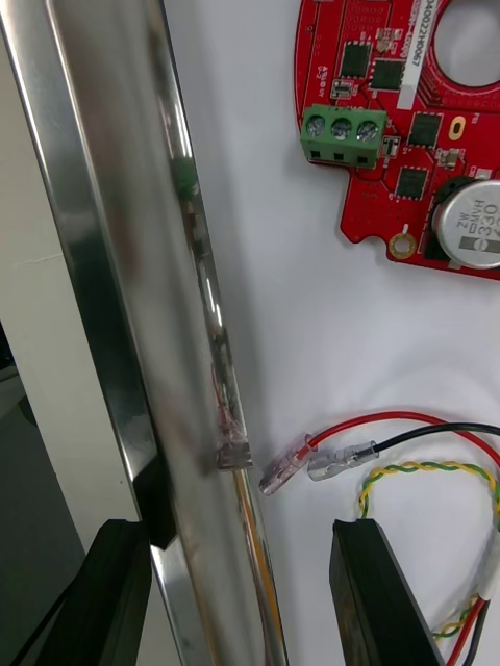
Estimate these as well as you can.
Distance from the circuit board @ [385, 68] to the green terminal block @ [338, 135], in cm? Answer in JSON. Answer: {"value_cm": 2.0}
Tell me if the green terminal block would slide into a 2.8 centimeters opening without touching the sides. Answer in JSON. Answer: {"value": true}
